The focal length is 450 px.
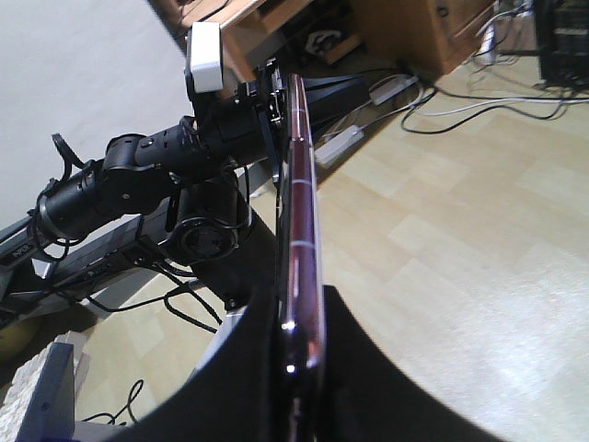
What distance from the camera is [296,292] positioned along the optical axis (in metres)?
0.101

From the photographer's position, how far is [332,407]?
6.8 cm

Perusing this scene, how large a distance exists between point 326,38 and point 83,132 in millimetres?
1409

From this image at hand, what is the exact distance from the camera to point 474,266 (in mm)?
1293

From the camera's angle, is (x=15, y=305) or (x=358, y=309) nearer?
(x=15, y=305)

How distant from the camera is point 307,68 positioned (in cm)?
248.7

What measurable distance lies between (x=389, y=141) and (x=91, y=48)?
3.606 ft

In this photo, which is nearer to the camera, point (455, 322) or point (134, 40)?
point (455, 322)

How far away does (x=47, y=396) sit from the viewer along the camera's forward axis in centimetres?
48.6

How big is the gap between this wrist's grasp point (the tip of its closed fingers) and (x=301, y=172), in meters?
0.046

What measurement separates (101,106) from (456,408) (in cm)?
138.7

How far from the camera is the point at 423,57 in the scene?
1.972m

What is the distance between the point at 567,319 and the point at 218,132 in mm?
1073

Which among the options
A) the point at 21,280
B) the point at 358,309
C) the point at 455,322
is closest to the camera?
the point at 21,280

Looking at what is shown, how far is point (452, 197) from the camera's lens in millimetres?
1486

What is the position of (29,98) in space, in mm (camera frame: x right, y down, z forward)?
(-816, -335, 1416)

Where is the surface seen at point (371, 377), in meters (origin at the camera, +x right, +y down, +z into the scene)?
(0.013, 0.029, 0.076)

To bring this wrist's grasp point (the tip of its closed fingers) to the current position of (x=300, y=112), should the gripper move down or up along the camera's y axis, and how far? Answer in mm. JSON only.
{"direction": "up", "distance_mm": 72}

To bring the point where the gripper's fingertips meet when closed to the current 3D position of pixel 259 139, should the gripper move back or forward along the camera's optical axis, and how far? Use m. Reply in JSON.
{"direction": "forward", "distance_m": 0.259}

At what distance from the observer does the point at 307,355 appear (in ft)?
0.290

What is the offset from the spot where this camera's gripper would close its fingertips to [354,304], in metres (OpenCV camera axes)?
(0.181, 0.264, 1.246)

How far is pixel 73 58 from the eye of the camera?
1430 millimetres

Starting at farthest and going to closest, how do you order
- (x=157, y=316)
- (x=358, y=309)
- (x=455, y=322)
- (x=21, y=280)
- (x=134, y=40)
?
(x=157, y=316) > (x=134, y=40) > (x=358, y=309) > (x=455, y=322) > (x=21, y=280)

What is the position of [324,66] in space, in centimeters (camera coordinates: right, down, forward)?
(15.9, -74.0, 241.5)

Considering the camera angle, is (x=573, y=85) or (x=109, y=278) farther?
(x=573, y=85)

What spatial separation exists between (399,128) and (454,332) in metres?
0.896

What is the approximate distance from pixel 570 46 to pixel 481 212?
62.7cm
